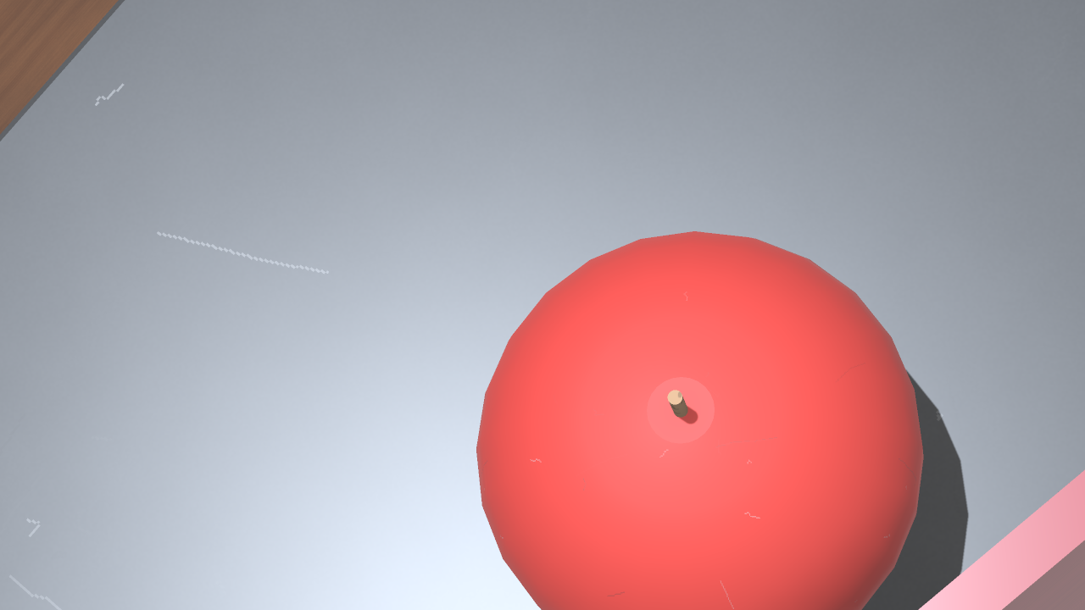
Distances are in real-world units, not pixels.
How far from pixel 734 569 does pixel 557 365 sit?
0.05 meters

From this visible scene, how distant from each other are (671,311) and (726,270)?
0.01m

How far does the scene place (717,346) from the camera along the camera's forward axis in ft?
1.77

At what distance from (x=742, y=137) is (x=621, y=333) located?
3.65 inches

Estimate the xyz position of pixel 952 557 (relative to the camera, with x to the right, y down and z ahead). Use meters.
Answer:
(0.078, 0.048, 0.600)

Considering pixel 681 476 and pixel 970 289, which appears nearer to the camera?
pixel 681 476

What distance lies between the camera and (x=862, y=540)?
0.55m

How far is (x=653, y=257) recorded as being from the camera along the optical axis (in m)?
0.56

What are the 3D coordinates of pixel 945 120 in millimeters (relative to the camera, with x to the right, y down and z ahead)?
(79, -36, 621)

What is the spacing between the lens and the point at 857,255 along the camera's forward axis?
617 millimetres

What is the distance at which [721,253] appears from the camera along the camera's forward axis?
55.6 centimetres

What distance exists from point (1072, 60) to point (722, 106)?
69 millimetres

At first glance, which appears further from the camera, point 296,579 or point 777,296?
point 296,579

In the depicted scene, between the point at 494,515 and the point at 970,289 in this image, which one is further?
the point at 970,289

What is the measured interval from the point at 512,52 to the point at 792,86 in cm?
5.7

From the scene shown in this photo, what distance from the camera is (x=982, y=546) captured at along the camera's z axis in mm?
599

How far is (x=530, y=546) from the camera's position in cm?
55.3

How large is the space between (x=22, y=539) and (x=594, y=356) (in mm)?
143

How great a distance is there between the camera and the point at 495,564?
0.61 metres

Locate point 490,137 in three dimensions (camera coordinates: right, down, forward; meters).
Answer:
(-0.010, -0.034, 0.633)

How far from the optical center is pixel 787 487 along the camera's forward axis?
1.761 ft
